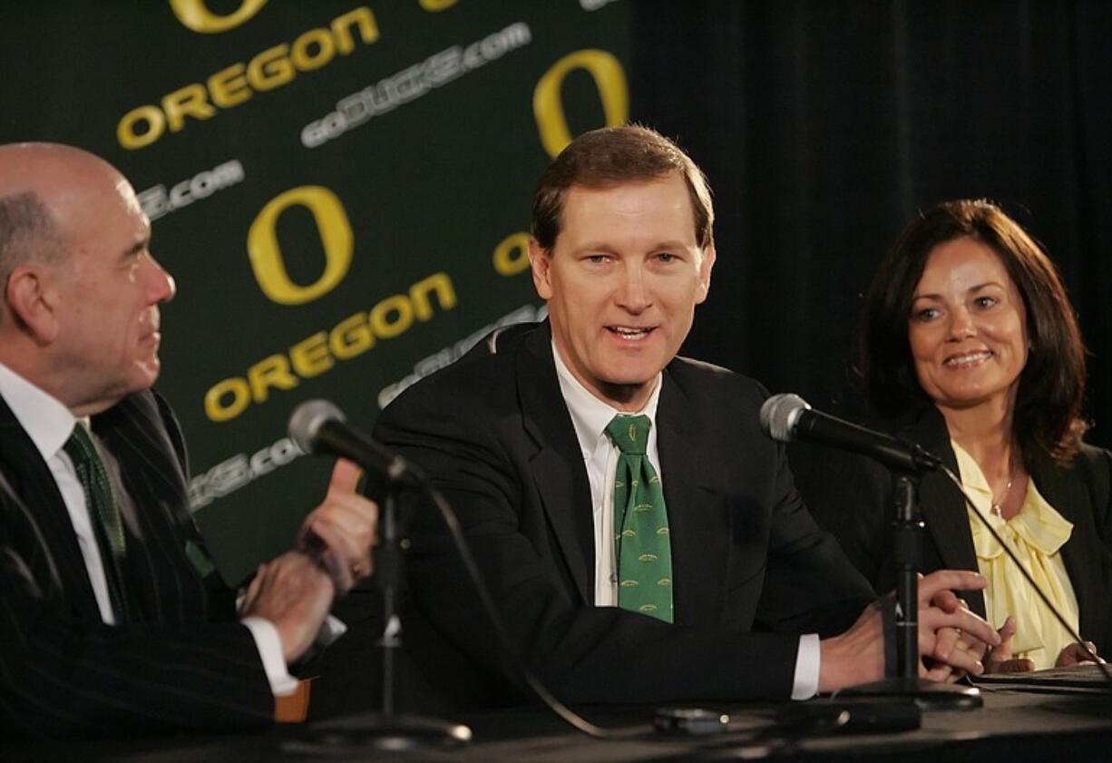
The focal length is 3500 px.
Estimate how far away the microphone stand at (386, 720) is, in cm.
407.0
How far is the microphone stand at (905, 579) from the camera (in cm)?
503.5
